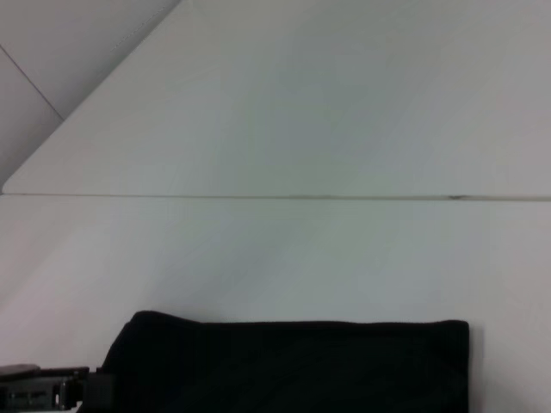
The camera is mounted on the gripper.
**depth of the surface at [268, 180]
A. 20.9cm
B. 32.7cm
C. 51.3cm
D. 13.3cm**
C

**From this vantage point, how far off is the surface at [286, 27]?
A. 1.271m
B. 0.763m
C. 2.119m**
B

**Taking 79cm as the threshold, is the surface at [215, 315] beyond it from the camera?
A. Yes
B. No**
B

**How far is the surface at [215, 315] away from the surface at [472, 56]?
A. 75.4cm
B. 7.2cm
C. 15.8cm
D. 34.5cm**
D

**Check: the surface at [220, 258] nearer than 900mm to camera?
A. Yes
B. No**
A

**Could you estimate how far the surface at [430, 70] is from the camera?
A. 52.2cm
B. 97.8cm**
A

